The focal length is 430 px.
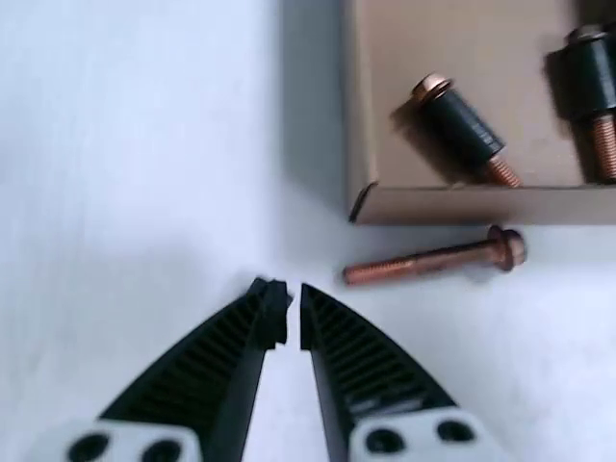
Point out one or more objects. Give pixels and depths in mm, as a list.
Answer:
- box (385, 58): 218 mm
- bare bolt (432, 258): 179 mm

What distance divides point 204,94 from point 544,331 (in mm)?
188

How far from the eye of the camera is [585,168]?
0.662ft

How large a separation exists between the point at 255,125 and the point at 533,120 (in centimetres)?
13.3

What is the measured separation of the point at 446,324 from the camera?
0.603 ft

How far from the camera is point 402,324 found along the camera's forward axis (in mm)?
183

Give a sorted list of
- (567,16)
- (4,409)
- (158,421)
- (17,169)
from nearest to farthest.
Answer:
(158,421)
(4,409)
(17,169)
(567,16)

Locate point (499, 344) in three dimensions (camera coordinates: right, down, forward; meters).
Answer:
(0.080, 0.047, 0.182)

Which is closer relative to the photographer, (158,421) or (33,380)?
(158,421)

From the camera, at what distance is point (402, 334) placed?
0.598ft

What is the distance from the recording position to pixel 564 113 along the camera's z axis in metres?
0.210

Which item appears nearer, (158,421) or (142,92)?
(158,421)

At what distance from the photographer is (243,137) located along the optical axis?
0.680 ft

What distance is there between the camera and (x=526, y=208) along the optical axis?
17.0 cm

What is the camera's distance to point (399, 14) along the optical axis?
8.89 inches

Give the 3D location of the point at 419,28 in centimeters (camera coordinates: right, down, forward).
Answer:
(5.7, -10.4, 22.4)

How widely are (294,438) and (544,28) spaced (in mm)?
232

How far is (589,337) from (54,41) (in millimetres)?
288
